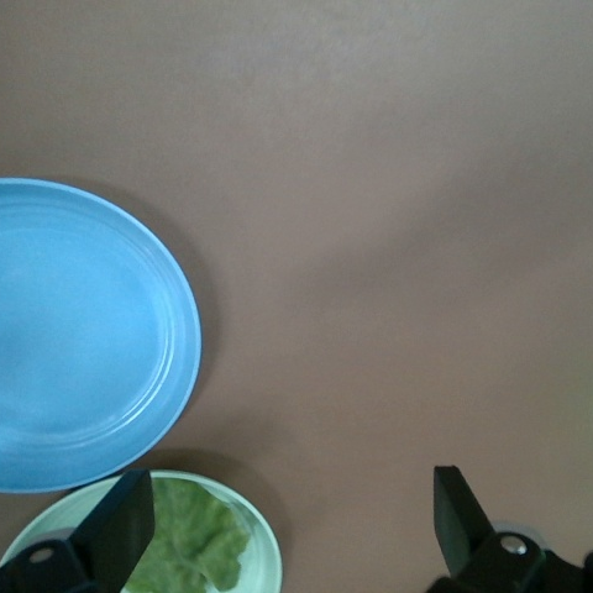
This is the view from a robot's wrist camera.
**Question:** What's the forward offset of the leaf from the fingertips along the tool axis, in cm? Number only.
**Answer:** 16.3

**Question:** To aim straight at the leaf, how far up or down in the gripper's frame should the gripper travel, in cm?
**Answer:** down 13.6

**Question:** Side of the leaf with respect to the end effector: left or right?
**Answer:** left

